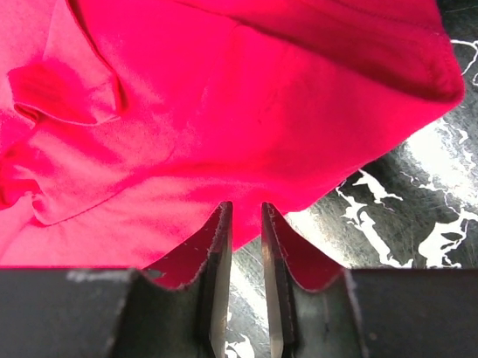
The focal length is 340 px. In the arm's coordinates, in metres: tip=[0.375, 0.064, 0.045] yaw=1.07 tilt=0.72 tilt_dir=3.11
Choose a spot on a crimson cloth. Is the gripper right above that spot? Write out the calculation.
Crimson cloth: at (150, 89)
Going straight down, the gripper lands at: (261, 198)
Offset right in the image ≈ -0.061 m
Offset up in the image ≈ 0.052 m
Image right, in the arm's axes = (cos(yaw), sin(yaw)) = (cos(1.07), sin(1.07)) = (0.480, 0.877)
Image up, in the arm's axes = (-sin(yaw), cos(yaw)) = (-0.877, 0.480)
Move = offset right × image right + offset up × image up = -0.061 × (0.480, 0.877) + 0.052 × (-0.877, 0.480) = (-0.075, -0.029) m
Target = tip + move = (0.375, 0.064) + (-0.075, -0.029) = (0.300, 0.035) m
Length of the move = √((-0.075)² + (-0.029)²) = 0.080 m
Lined up (within 0.02 m)? 0.080 ≥ 0.02, so no
